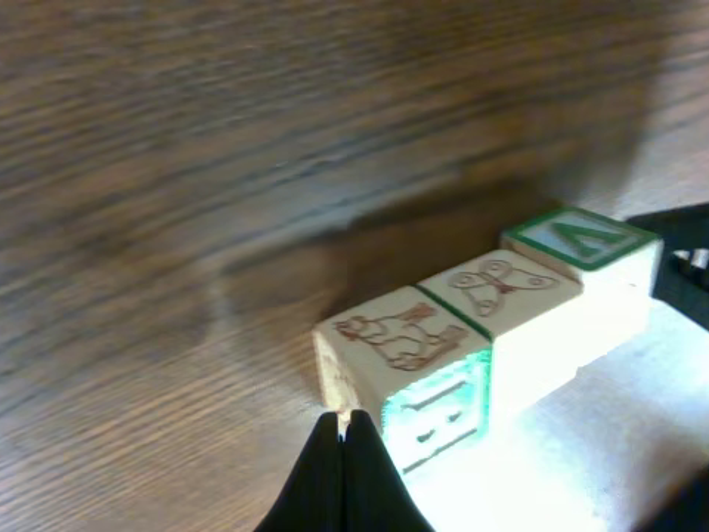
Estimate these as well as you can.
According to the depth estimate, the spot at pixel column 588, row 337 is 12.4cm from the camera.
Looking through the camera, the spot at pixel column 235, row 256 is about 9.8cm away.
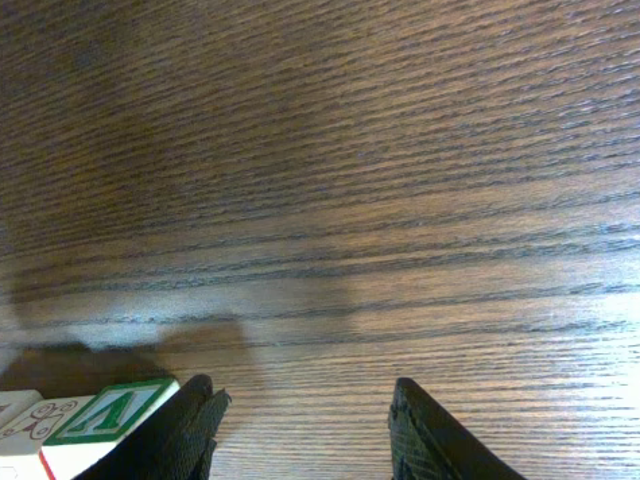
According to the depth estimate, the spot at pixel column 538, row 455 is 11.5cm from the camera.
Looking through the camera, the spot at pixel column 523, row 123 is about 9.4cm away.
